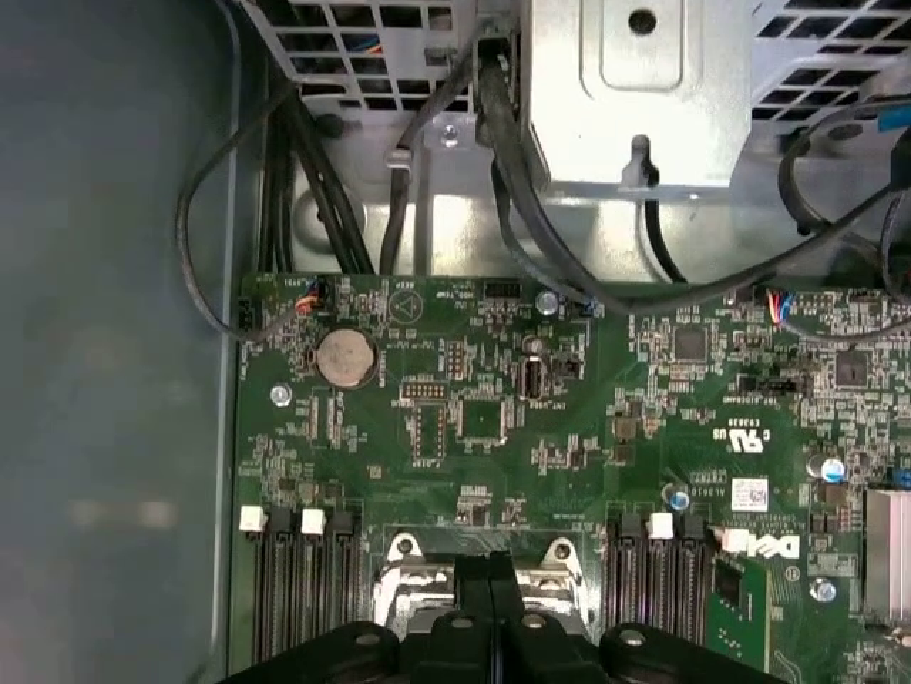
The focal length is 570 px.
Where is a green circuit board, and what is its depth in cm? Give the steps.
Pixel: (453, 412)
Opposite edges: (234, 471), (897, 487)
Size in pixels = √((897 - 234)² + (487 - 471)²) = 663 px
True size ≈ 23.8 cm
Distance = focal length · true size / size in pixels = 570 · 23.8 / 663 = 20.5 cm
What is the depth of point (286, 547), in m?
0.199
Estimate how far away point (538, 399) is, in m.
0.203
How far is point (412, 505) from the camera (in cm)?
20.3
